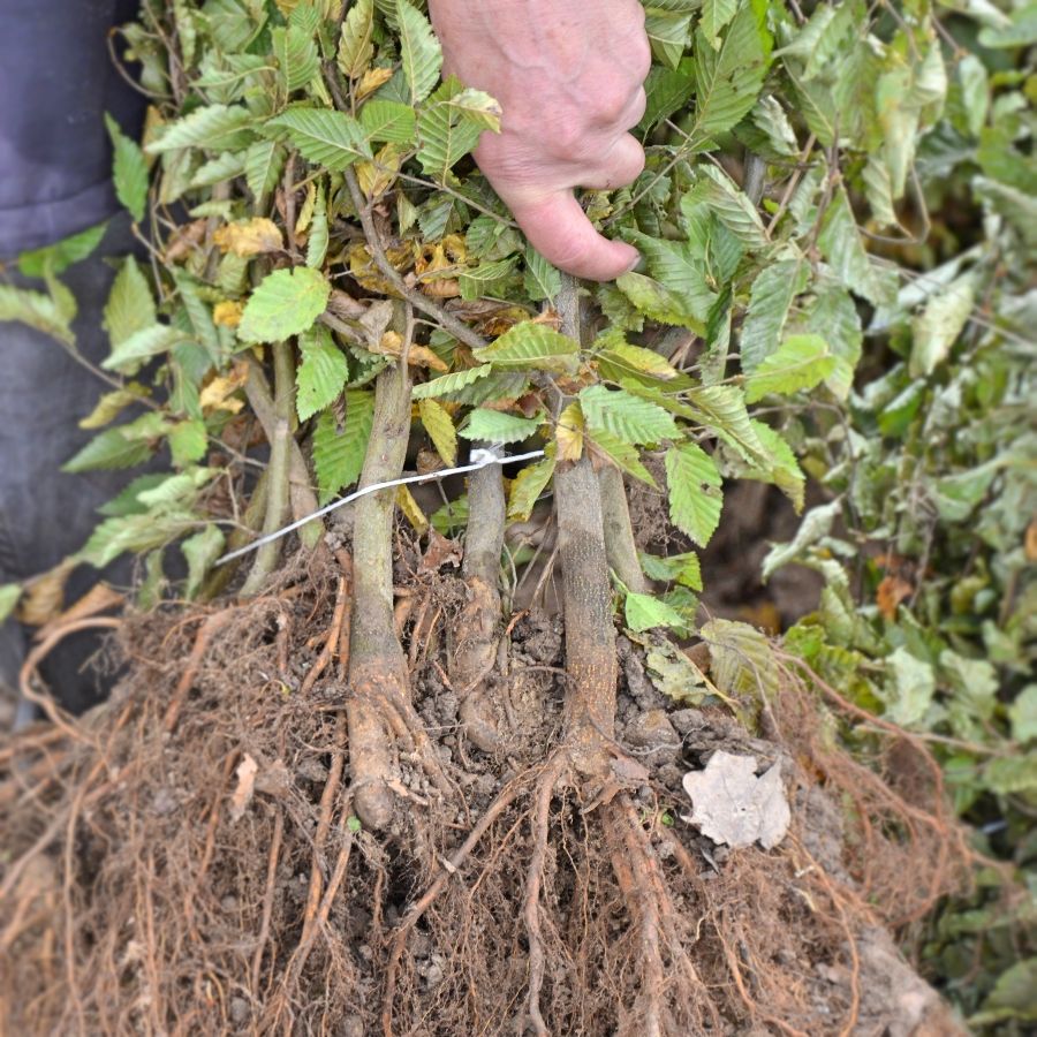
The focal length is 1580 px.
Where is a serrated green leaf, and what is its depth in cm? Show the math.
Pixel: (342, 444)
Edges: (322, 504), (362, 390)
Span in the image = sqrt((362 - 322)^2 + (504 - 390)^2) = 121 px
True span: about 5.1 cm
Distance = focal length * true span / span in the image = 1580 * 5.1 / 121 = 66.6 cm
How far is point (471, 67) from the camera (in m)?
0.581
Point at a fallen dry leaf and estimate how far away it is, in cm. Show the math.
Pixel: (737, 802)
Edges: (687, 773), (787, 830)
Span in the image = sqrt((787 - 687)^2 + (830 - 773)^2) = 115 px
True span: about 4.6 cm
Distance = focal length * true span / span in the image = 1580 * 4.6 / 115 = 63.2 cm
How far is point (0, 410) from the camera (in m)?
0.797
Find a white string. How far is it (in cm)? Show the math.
Pixel: (430, 476)
Edges: (213, 564), (540, 451)
Span in the image = sqrt((540 - 213)^2 + (564 - 451)^2) = 346 px
True span: about 14.0 cm
Distance = focal length * true span / span in the image = 1580 * 14.0 / 346 = 63.9 cm
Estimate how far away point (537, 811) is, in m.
0.623
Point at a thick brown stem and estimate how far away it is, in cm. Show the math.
Pixel: (585, 590)
Edges: (565, 275), (596, 770)
Span in the image = sqrt((596 - 565)^2 + (770 - 275)^2) = 496 px
True span: about 20.0 cm
Distance = focal length * true span / span in the image = 1580 * 20.0 / 496 = 63.7 cm
